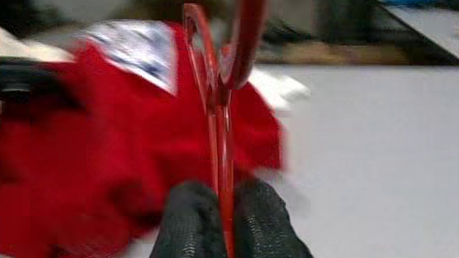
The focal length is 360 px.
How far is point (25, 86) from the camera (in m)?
0.278
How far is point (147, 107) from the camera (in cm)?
31.6
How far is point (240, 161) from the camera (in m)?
0.307
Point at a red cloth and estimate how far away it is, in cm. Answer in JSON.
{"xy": [105, 180], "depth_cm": 24.0}
